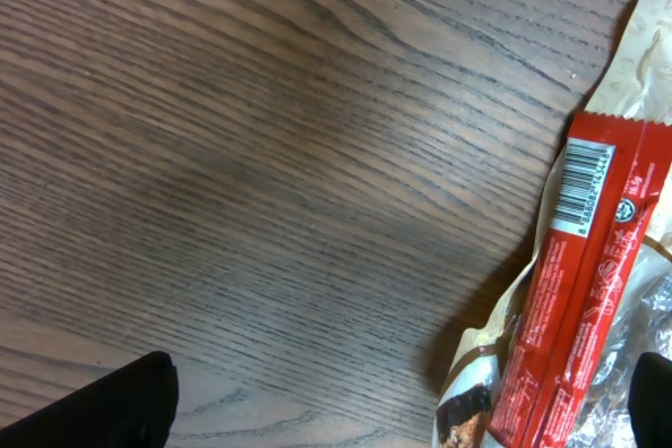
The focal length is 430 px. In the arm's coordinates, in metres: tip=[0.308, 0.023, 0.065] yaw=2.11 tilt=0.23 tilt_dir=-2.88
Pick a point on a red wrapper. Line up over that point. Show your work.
Red wrapper: at (621, 150)
Where the gripper would land: (384, 267)
Offset right in the image ≈ 0.079 m
Offset up in the image ≈ 0.046 m
Image right, in the arm's axes = (cos(yaw), sin(yaw)) = (cos(2.11), sin(2.11)) = (-0.513, 0.858)
Image up, in the arm's axes = (-sin(yaw), cos(yaw)) = (-0.858, -0.513)
Move = offset right × image right + offset up × image up = 0.079 × (-0.513, 0.858) + 0.046 × (-0.858, -0.513) = (-0.080, 0.044) m
Goal = tip + move = (0.308, 0.023) + (-0.080, 0.044) = (0.228, 0.067) m
Length of the move = √((-0.080)² + 0.044²) = 0.091 m
Lined up before moving (within 0.02 m)? 0.091 ≥ 0.02, so no
